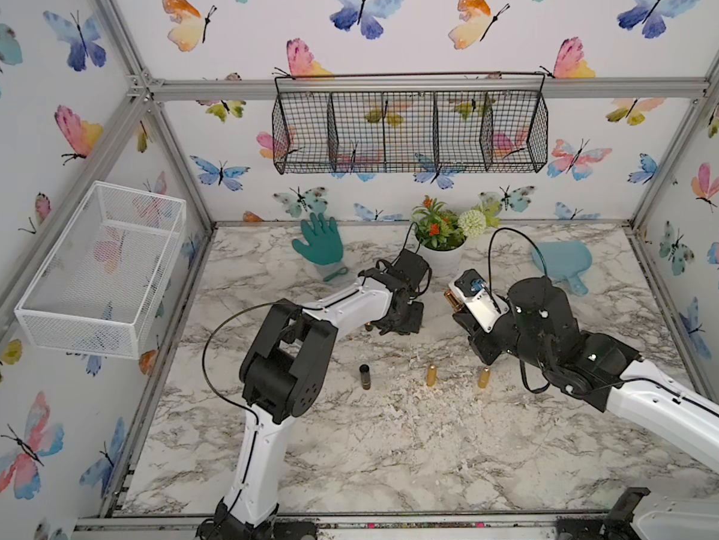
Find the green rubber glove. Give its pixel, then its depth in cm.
(323, 249), 118.4 cm
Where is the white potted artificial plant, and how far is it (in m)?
(431, 219), 1.007 m
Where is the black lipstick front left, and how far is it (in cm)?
(366, 379), 91.3 cm
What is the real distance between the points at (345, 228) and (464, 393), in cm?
56.0
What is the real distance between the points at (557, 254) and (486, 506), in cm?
63.7
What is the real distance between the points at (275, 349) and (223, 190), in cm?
72.5
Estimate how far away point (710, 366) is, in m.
0.994
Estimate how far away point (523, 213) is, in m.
1.257
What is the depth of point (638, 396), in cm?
49.8
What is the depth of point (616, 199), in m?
1.211
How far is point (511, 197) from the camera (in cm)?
121.2
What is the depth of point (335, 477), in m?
0.830
